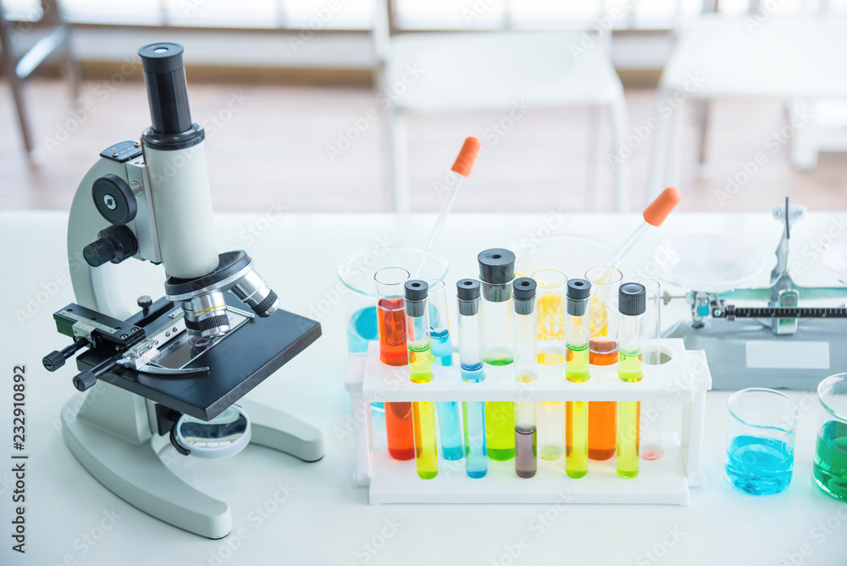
In the comparison of the test tube with blue liquid near <471, 375> and the microscope near <171, 331>, the larger is the microscope.
From the image, the width of the test tube with orange liquid near <394, 357> is estimated at 2.1 cm.
From one end to the other, the test tube with green liquid near <497, 344> is roughly 15.8 cm.
The test tube with green liquid near <497, 344> is roughly 2.4 cm across.
The test tube with green liquid near <497, 344> and the microscope near <171, 331> are 25.3 cm apart.
The test tube with orange liquid near <394, 357> lies at a distance from the dropper pipette near <448, 202> of about 14.2 cm.
The longest measurement of the test tube with orange liquid near <394, 357> is around 14.6 cm.
The test tube with blue liquid near <471, 375> is approximately 1.6 cm in width.
